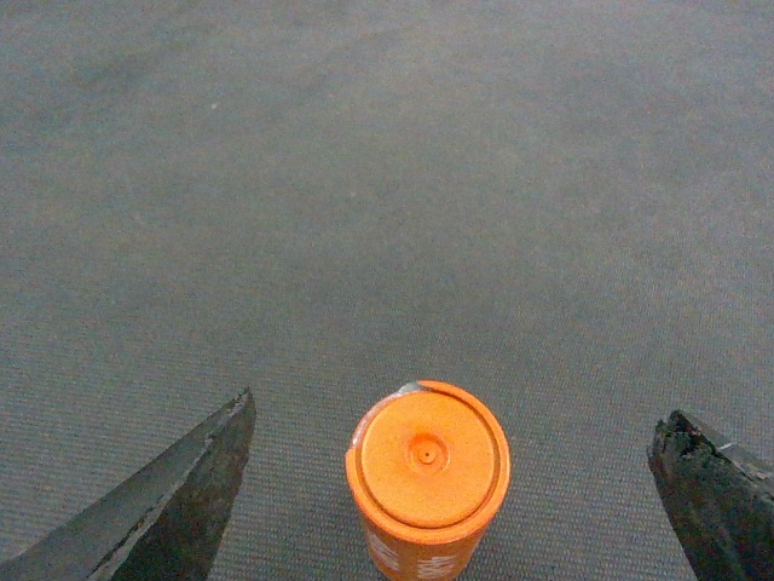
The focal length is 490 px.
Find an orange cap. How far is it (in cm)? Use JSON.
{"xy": [428, 459], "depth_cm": 13.1}
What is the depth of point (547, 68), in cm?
49.1
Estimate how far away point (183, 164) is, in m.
0.37
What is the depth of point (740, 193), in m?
0.35
